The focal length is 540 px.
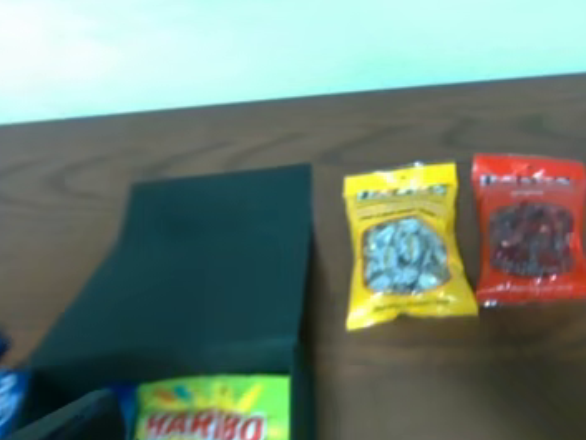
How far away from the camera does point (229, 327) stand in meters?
0.41

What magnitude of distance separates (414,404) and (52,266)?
385 mm

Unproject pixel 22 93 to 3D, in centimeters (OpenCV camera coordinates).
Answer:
(-32.7, -15.5, 72.4)

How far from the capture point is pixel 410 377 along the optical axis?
434 millimetres

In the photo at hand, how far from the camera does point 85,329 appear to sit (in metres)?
0.44

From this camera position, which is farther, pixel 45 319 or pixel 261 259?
pixel 45 319

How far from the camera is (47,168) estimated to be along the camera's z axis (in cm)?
67.2

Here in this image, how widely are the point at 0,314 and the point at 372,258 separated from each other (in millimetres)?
359

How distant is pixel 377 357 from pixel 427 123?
0.29 meters

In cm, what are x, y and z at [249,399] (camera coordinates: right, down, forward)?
(-3.1, 13.7, 41.7)

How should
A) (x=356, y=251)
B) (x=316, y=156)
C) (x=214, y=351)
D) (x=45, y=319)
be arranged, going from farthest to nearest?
(x=316, y=156)
(x=45, y=319)
(x=356, y=251)
(x=214, y=351)

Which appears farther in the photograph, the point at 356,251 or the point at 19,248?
the point at 19,248

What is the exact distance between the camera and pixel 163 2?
24.58 inches

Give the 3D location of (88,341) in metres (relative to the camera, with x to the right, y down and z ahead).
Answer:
(-0.151, 0.092, 0.430)

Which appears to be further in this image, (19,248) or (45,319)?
(19,248)

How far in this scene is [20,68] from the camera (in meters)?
0.70

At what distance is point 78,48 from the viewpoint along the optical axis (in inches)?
26.53

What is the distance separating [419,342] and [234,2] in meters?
0.42

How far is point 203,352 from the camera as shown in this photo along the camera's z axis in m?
0.40

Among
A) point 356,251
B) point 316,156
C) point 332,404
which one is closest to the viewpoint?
point 332,404

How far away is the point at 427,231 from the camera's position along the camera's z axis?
1.580 ft

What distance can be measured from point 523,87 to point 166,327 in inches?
18.76

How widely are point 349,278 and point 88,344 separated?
22.1 centimetres
